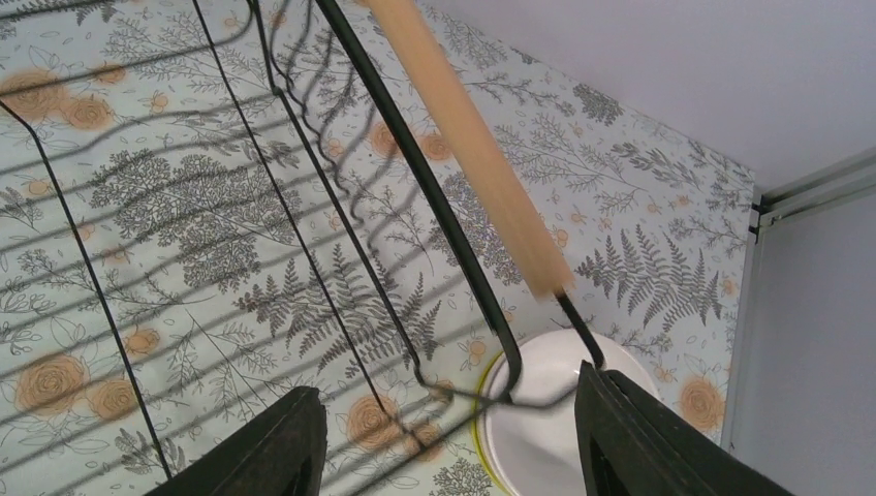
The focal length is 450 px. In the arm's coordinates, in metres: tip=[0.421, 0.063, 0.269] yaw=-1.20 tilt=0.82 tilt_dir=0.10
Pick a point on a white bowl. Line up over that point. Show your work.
White bowl: at (546, 434)
Spot straight below the gripper: (359, 406)
Offset right in the image ≈ 0.124 m
Offset up in the image ≈ -0.018 m
Image right, in the arm's axes = (cos(yaw), sin(yaw)) = (cos(-1.20), sin(-1.20)) = (0.362, -0.932)
Image up, in the arm's axes = (-sin(yaw), cos(yaw)) = (0.932, 0.362)
Move = offset right * image right + offset up * image up = 0.124 * (0.362, -0.932) + (-0.018) * (0.932, 0.362) = (0.028, -0.122) m
Goal = tip + move = (0.421, 0.063) + (0.028, -0.122) = (0.449, -0.059) m
Length of the move = sqrt(0.028^2 + (-0.122)^2) = 0.125 m
Already lined up (within 0.02 m)? 0.125 >= 0.02, so no
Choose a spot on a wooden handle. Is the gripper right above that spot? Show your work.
Wooden handle: at (465, 133)
Spot straight below the gripper: (359, 406)
Offset right in the image ≈ 0.023 m
Offset up in the image ≈ 0.109 m
Image right, in the arm's axes = (cos(yaw), sin(yaw)) = (cos(-1.20), sin(-1.20)) = (0.362, -0.932)
Image up, in the arm's axes = (-sin(yaw), cos(yaw)) = (0.932, 0.362)
Move = offset right * image right + offset up * image up = 0.023 * (0.362, -0.932) + 0.109 * (0.932, 0.362) = (0.110, 0.018) m
Goal = tip + move = (0.421, 0.063) + (0.110, 0.018) = (0.531, 0.081) m
Length of the move = sqrt(0.110^2 + 0.018^2) = 0.111 m
Lined up (within 0.02 m)? 0.111 >= 0.02, so no
